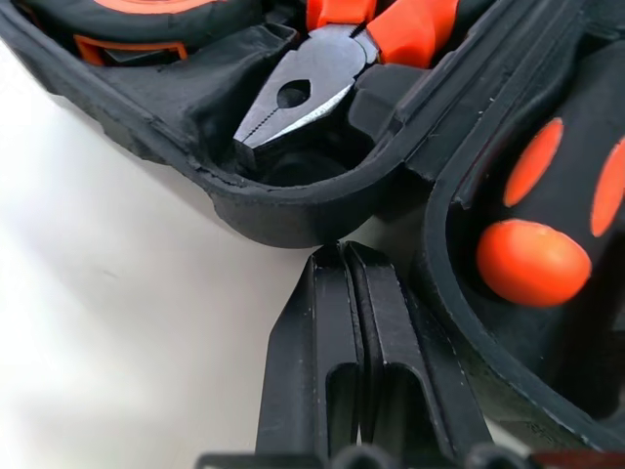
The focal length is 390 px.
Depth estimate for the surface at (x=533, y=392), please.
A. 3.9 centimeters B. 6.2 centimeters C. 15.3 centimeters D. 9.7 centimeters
B.
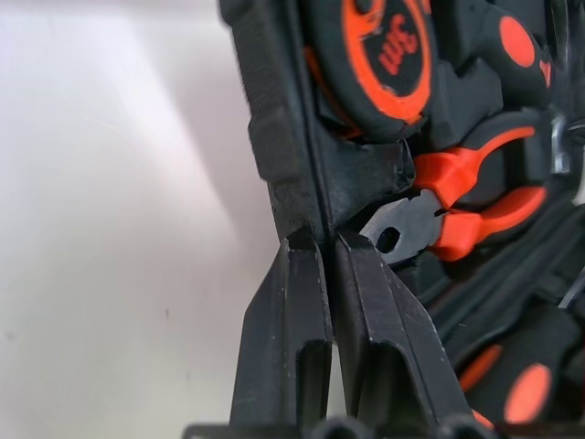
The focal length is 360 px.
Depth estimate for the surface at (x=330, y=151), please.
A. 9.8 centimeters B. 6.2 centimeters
A.
